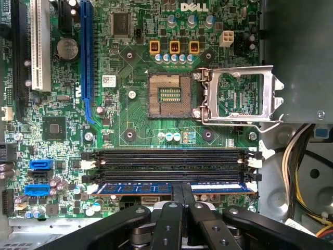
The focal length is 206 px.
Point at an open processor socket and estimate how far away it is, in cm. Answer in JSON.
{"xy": [169, 96], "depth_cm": 19.6}
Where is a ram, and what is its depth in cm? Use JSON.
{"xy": [135, 188], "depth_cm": 18.4}
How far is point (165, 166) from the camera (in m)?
0.195
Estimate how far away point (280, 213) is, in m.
0.214
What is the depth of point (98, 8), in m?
0.193
